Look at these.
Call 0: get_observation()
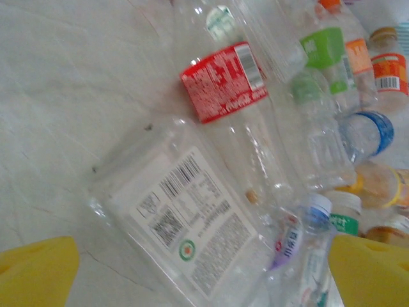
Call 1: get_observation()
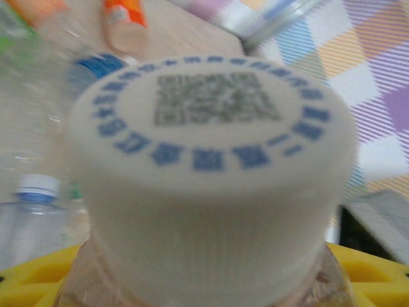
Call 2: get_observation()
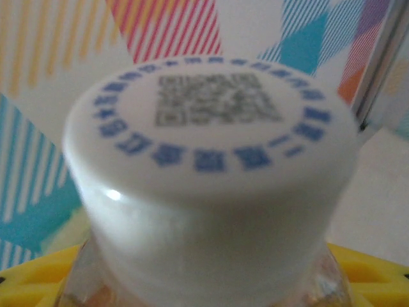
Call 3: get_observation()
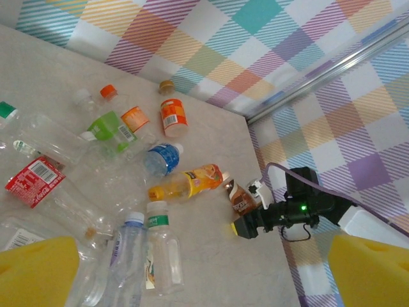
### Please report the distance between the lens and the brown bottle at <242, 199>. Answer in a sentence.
It's 68 cm away.

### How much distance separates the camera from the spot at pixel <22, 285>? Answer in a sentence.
Its depth is about 7 cm.

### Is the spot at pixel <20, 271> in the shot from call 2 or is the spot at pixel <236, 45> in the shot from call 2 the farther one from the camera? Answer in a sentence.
The spot at pixel <236, 45> in the shot from call 2 is further away.

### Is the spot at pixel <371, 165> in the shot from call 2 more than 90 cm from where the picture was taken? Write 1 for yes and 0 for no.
0

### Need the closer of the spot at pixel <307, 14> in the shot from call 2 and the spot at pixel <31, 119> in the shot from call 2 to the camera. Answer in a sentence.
The spot at pixel <31, 119> in the shot from call 2 sits closer.

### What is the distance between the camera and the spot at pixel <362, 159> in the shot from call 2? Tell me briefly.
Close to 55 cm.

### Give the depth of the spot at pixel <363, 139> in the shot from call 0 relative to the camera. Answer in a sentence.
It's 30 cm away.

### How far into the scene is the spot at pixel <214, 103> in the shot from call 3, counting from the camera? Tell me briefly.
Around 87 cm.

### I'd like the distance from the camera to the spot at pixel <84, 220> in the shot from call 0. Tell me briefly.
17 cm, roughly.

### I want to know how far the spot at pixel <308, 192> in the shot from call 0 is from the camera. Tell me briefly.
Roughly 24 cm.

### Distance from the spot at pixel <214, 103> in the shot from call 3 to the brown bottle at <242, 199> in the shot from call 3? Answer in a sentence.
I get 36 cm.

